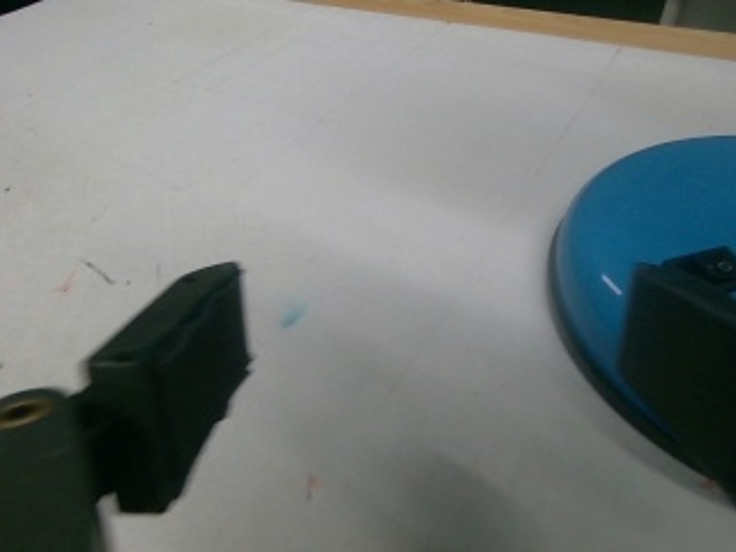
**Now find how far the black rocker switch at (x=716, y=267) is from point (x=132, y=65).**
About 14.3 inches, straight-line.

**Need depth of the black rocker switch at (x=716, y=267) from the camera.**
About 5.3 inches.

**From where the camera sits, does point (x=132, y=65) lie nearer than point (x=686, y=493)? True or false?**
False.

